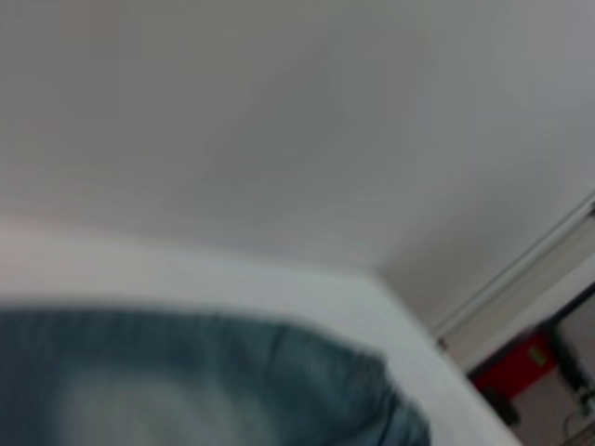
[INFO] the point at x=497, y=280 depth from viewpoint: 1.339 m
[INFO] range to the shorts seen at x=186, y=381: 0.432 m
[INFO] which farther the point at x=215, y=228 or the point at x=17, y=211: The point at x=215, y=228
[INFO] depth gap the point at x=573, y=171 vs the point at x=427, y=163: 0.346 m
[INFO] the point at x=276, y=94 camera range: 0.490 m
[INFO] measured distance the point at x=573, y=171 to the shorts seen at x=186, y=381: 0.926 m
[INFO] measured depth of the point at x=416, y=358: 0.824 m
